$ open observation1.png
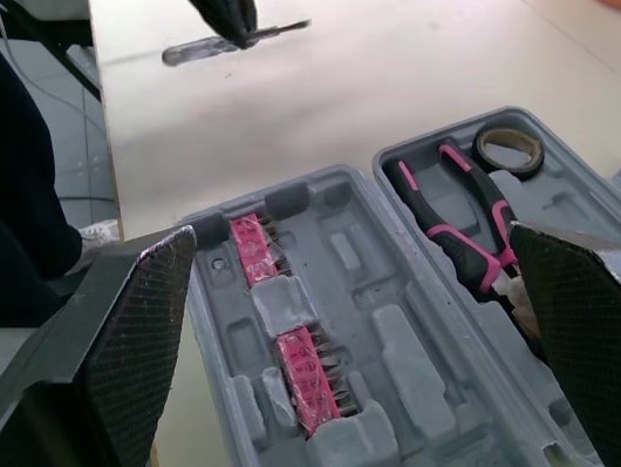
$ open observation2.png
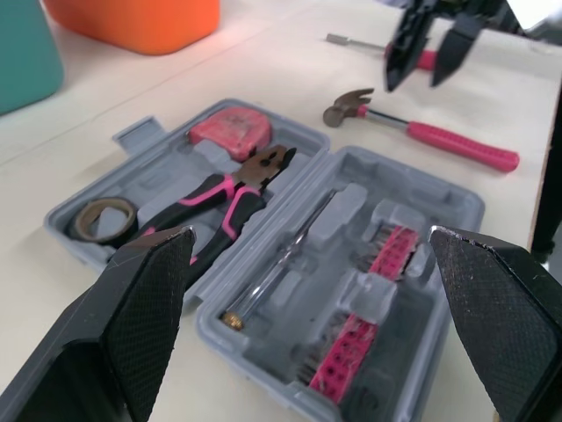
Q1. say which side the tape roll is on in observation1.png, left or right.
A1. Right

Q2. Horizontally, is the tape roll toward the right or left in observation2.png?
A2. Left

